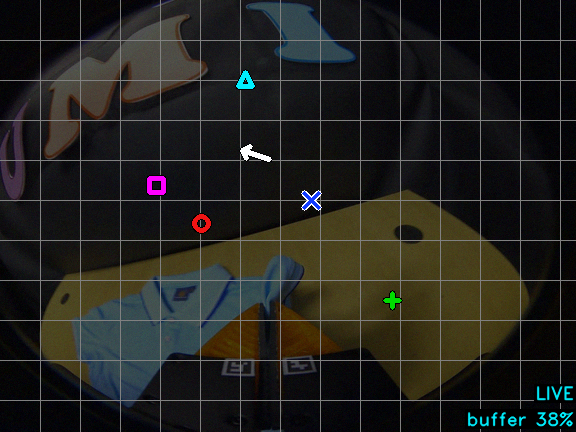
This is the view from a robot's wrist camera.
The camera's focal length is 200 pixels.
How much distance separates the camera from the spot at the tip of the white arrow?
Its depth is about 0.278 m.

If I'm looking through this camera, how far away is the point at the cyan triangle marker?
I'd say 0.217 m.

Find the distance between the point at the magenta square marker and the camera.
0.255 m from the camera.

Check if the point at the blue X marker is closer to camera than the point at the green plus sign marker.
No.

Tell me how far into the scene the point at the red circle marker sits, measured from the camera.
Its depth is about 0.320 m.

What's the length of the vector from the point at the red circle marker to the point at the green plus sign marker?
Just about 0.330 m.

